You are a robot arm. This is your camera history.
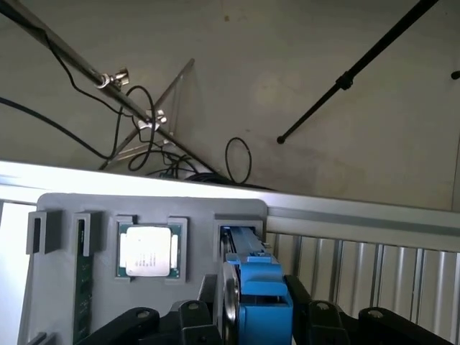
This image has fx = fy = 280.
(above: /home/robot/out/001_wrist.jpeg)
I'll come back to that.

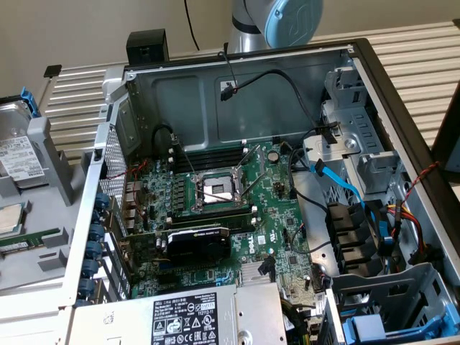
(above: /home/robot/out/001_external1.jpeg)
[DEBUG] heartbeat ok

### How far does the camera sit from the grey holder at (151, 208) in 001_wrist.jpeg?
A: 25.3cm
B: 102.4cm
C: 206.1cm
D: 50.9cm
A

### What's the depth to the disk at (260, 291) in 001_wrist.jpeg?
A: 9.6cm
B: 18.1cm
A

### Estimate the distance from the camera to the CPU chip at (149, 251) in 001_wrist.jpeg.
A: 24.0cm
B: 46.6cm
A

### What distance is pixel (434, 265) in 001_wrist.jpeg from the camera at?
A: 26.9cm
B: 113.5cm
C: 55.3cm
A

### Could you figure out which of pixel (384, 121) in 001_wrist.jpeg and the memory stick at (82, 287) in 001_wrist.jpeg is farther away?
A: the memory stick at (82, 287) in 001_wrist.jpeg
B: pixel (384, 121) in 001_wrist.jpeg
B

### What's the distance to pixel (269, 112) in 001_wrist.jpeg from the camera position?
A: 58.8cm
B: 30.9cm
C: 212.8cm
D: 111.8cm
D

